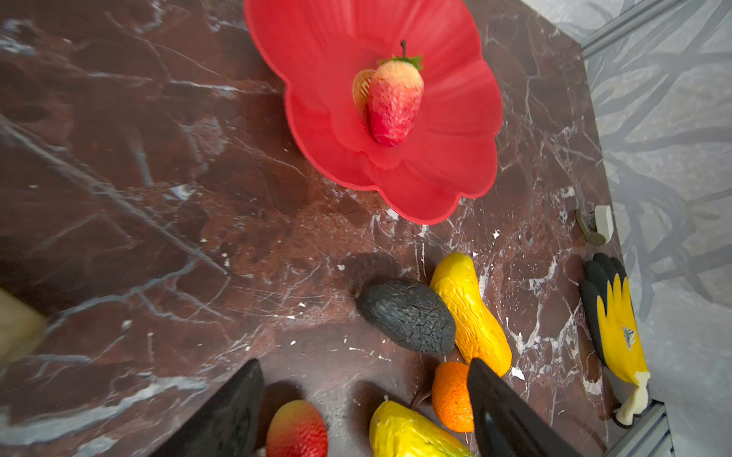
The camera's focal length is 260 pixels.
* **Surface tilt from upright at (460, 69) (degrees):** 39
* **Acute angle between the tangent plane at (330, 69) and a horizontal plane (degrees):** 2
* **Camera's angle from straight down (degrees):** 31
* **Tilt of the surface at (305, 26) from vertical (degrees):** 45
